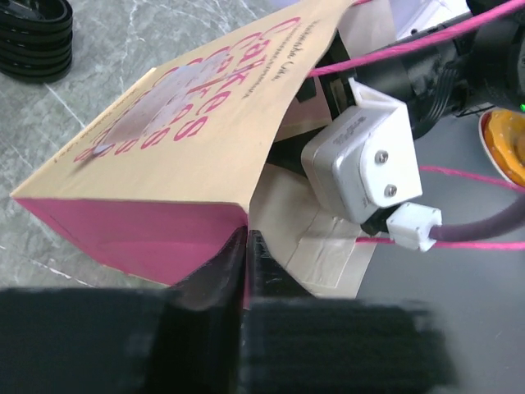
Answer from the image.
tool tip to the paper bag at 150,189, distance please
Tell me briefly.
About 2.1 inches from the paper bag at 150,189.
